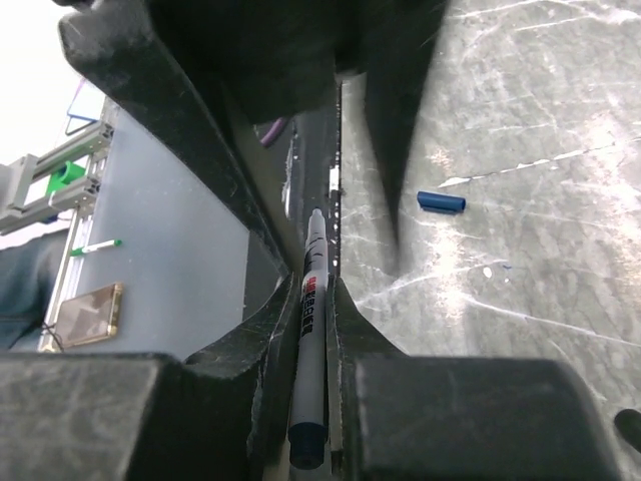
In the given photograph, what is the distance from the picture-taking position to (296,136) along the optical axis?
1.539 ft

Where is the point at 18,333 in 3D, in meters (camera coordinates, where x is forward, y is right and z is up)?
(0.784, -0.623, -0.191)

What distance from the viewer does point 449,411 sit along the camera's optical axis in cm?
3.2

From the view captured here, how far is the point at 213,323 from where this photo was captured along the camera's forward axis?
0.444 m

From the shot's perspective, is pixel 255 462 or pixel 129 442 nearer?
pixel 129 442

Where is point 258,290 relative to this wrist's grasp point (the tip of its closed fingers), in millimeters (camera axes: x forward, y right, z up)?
(274, -69, -37)

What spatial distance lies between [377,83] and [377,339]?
0.065 m

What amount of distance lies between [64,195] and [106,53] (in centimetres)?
78.8

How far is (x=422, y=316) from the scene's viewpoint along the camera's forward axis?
324 mm

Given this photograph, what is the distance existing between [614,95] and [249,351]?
0.347 m

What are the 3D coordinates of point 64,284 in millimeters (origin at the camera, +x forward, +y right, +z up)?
(667, -450, -78)

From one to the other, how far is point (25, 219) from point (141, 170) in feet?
1.255

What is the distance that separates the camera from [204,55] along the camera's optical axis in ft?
0.354

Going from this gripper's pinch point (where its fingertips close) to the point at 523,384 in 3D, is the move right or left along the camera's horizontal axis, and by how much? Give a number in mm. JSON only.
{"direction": "right", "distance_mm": 22}

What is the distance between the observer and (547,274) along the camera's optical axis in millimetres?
285

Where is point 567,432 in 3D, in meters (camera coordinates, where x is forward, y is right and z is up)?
(0.031, 0.019, -0.015)

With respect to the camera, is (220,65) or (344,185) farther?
(344,185)

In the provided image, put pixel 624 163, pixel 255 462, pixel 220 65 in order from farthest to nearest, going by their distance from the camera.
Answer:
pixel 624 163 → pixel 220 65 → pixel 255 462

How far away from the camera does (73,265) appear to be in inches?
26.36

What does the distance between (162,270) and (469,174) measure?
40.3 cm

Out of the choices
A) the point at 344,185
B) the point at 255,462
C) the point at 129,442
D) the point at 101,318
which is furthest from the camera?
the point at 101,318

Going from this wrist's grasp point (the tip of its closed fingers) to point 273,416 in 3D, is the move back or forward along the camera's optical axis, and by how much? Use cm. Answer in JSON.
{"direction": "back", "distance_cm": 7.0}

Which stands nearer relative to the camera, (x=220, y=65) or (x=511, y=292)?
(x=220, y=65)

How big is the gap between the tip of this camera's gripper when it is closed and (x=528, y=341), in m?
0.203

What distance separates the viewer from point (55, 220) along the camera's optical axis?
82.8 centimetres

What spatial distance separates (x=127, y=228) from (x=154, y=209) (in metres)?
0.065

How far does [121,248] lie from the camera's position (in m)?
0.602
